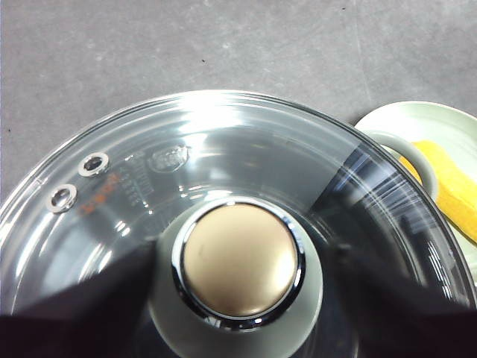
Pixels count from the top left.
The lid knob at <240, 262> within 3 centimetres of the fingers' ends? Reply YES or NO.
=> YES.
